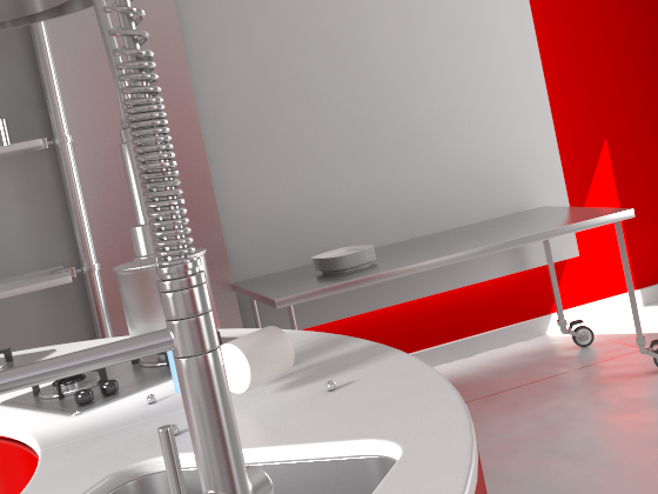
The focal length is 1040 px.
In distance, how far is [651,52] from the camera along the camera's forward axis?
550 cm

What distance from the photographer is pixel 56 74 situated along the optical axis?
398 cm

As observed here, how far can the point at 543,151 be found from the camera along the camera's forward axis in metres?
5.00

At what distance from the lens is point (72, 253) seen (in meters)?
4.35

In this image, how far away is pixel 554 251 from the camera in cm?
504

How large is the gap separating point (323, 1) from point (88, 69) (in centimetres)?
110

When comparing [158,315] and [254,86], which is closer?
[158,315]

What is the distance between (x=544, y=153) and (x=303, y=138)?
3.95 feet

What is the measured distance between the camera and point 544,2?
529 cm

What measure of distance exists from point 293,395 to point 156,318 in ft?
1.55

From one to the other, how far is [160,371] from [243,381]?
426 millimetres

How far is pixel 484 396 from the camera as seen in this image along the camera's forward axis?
14.8ft

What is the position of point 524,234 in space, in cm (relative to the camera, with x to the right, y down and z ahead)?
(78, -5, 418)

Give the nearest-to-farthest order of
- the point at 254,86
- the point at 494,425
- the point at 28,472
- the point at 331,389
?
1. the point at 331,389
2. the point at 28,472
3. the point at 494,425
4. the point at 254,86

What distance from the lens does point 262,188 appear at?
459cm

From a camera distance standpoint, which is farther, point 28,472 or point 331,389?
point 28,472

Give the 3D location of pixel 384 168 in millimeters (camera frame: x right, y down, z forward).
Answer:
(254, -358, 4753)

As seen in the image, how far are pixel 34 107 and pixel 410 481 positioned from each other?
11.4ft

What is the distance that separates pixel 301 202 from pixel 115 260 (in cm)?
86

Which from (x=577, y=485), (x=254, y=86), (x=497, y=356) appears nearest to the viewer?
(x=577, y=485)

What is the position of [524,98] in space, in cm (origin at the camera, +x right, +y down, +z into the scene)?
(93, -71, 495)

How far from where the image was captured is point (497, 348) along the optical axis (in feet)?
17.3

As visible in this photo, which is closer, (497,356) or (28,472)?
(28,472)
